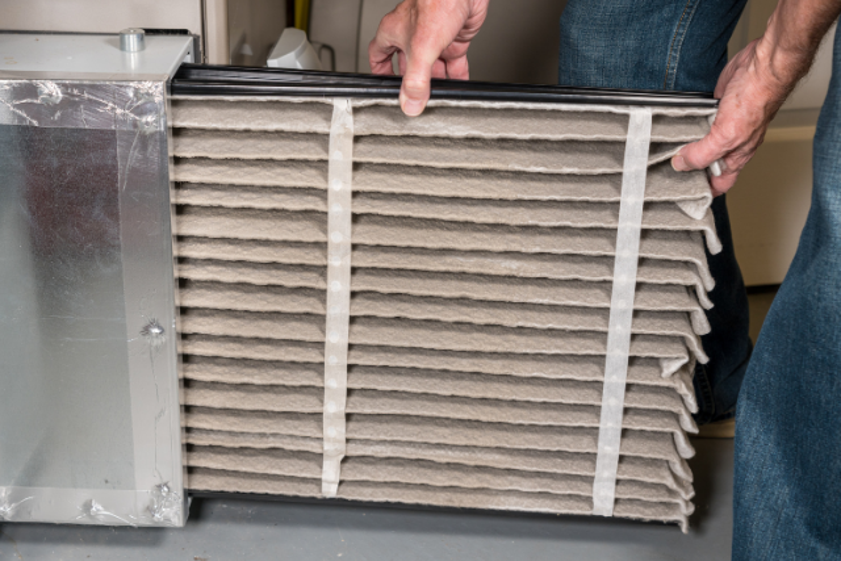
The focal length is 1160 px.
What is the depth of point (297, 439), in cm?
121.4
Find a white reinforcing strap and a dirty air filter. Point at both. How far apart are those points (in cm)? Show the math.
White reinforcing strap: pixel (620, 309), depth ≈ 114.9 cm
Dirty air filter: pixel (440, 292), depth ≈ 114.7 cm
Offset in the image plane ≈ 18.0 cm
Depth offset = 114.9 - 114.7 = 0.2 cm
Straight-line distance = sqrt(offset in the image plane^2 + depth offset^2) = sqrt(18.0^2 + 0.2^2) = 18.0 cm
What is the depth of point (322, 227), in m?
1.137
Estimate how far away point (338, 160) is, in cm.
110.1
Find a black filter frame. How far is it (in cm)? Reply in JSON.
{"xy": [392, 87], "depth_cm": 109.4}
